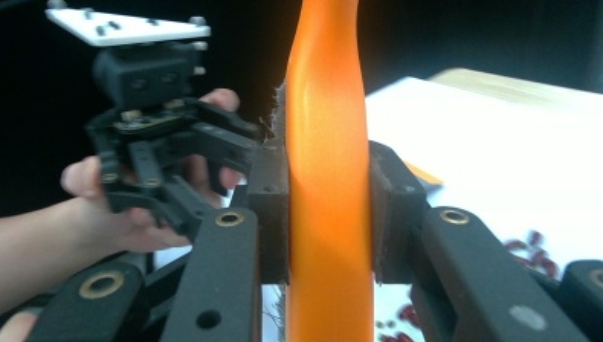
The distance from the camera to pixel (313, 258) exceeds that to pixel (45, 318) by 3.2 cm.
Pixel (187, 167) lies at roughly 24.2 cm from the camera.
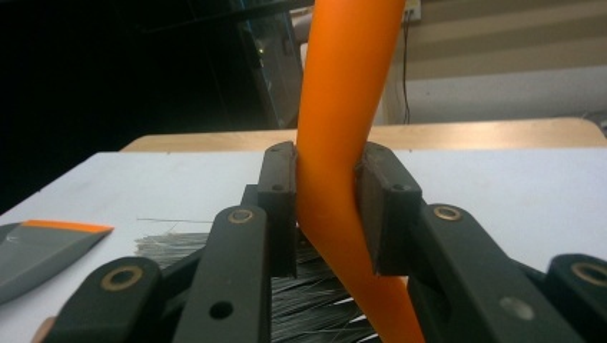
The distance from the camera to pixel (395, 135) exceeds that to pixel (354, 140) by 35.4 cm.
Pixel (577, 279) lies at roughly 5.5 cm from the camera.
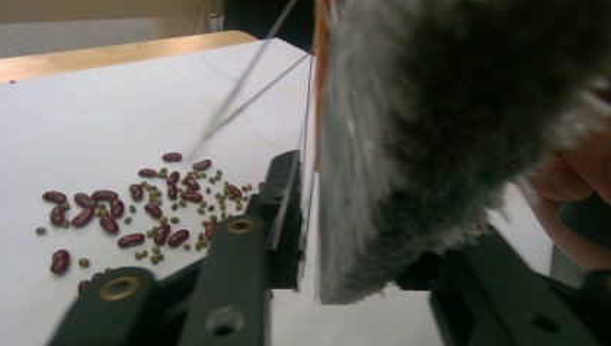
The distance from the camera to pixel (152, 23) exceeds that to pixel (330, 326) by 125.2 cm.
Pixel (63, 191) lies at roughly 22.9 cm from the camera.
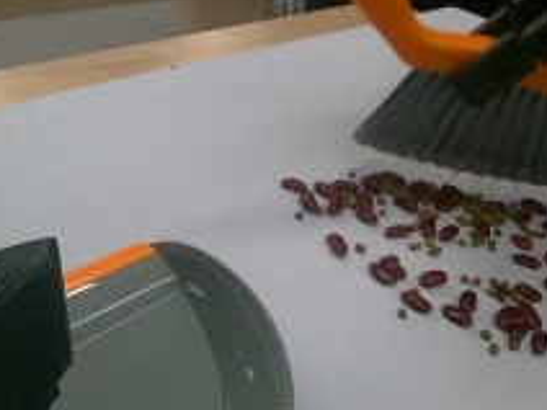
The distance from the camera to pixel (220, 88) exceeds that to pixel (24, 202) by 14.1 cm.
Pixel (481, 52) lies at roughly 28.9 cm from the camera.
